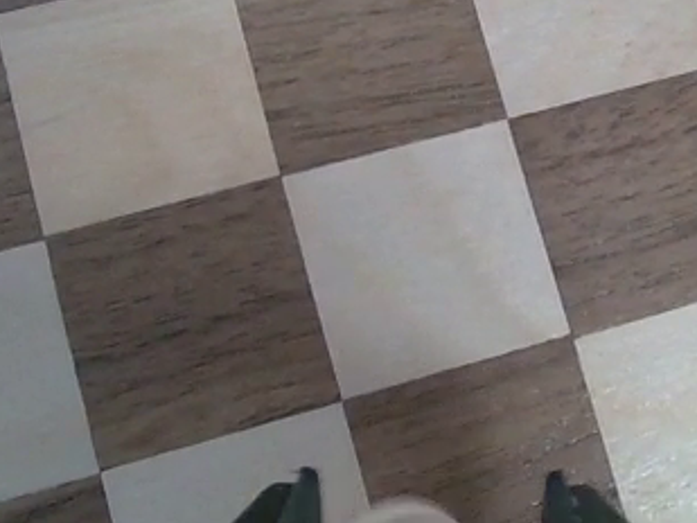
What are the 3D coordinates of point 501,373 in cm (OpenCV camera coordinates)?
(2.0, 1.4, 11.2)

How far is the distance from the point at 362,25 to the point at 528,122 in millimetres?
25

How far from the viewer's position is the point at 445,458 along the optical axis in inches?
4.40

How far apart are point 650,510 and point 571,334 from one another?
0.02 m

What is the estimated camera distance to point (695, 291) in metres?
0.11

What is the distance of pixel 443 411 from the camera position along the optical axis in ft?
0.37

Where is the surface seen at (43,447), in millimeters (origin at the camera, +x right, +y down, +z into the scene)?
(-37, 23, 112)

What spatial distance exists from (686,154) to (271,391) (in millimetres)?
62

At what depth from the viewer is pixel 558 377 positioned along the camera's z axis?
112 millimetres

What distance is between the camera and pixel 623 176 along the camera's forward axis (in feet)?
0.38

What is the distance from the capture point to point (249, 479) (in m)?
0.11

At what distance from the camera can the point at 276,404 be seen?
0.369ft

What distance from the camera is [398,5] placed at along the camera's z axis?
11.6 centimetres

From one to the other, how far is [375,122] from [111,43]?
0.04 meters

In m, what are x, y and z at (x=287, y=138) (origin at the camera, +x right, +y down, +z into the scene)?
(-0.008, -0.016, 0.115)

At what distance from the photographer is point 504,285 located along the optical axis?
113 millimetres

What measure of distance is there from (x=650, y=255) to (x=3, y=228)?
0.271ft
